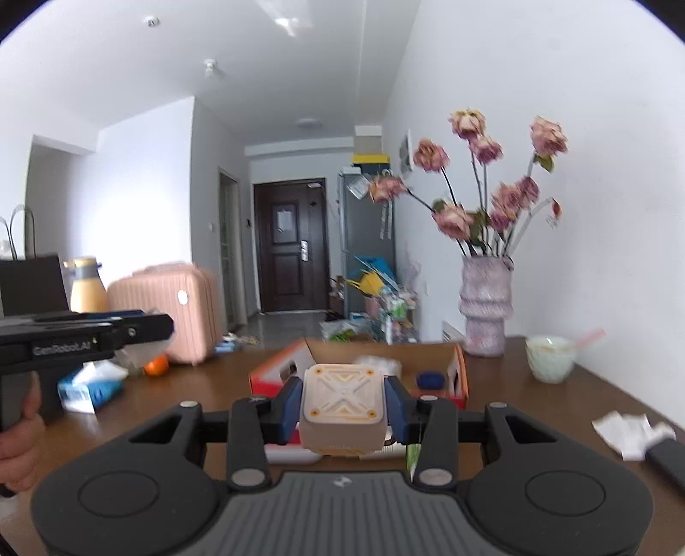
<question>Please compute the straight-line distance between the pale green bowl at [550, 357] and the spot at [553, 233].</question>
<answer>36.8cm</answer>
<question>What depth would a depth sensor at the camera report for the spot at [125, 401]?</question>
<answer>51.7cm</answer>
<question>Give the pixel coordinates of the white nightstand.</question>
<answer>This photo doesn't show any white nightstand.</answer>
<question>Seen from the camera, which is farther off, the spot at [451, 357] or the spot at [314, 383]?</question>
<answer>the spot at [451, 357]</answer>
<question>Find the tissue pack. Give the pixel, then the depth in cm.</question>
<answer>[90, 385], 46.1cm</answer>
